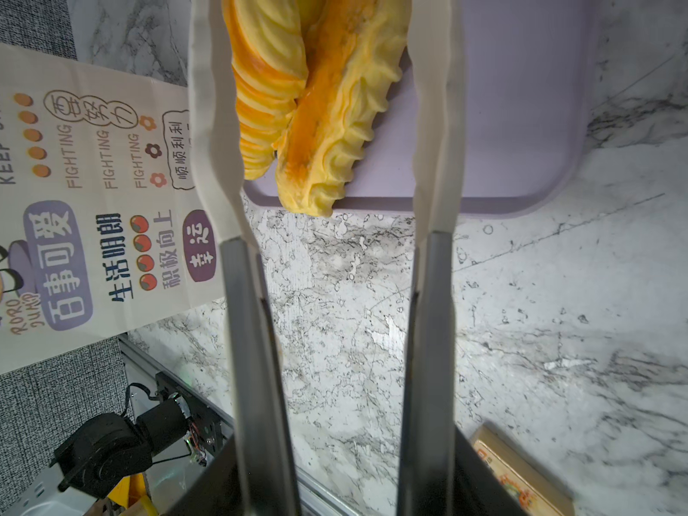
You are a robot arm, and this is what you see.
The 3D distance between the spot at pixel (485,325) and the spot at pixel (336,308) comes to 12.5 cm.
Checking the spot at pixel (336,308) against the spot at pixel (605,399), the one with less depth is the spot at pixel (605,399).
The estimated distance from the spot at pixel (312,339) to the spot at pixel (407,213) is 16.1 cm.
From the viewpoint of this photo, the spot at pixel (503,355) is 18.5 cm away.
